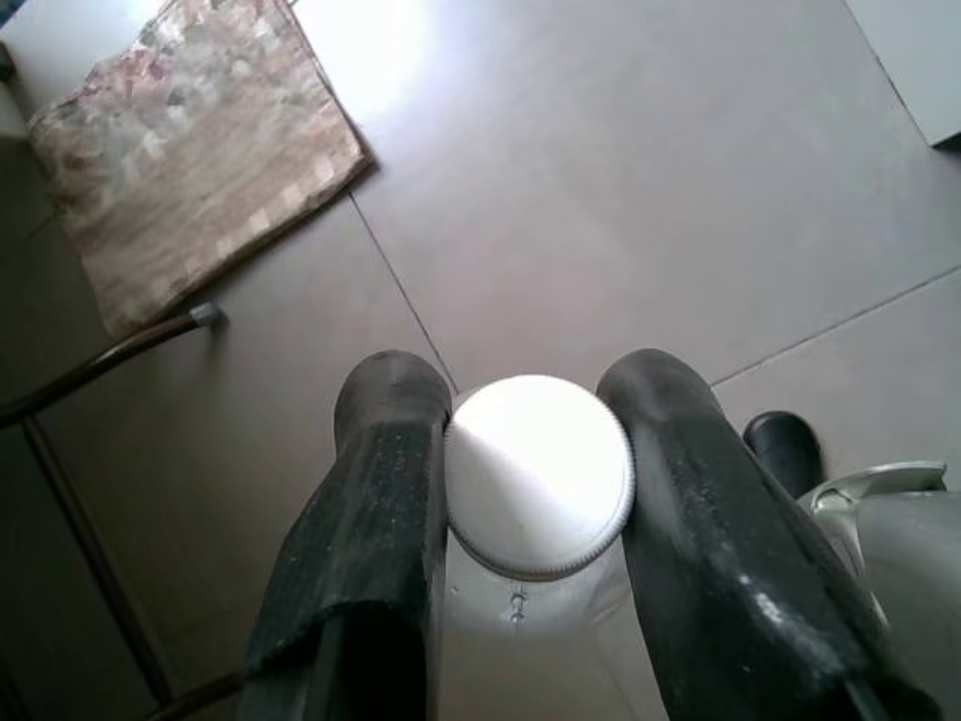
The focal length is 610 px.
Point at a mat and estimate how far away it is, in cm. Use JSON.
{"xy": [186, 143], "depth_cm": 73.3}
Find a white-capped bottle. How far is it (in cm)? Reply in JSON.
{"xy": [539, 473], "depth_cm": 8.2}
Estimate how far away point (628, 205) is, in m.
0.62
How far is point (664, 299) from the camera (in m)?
0.62
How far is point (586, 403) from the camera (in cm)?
8.6
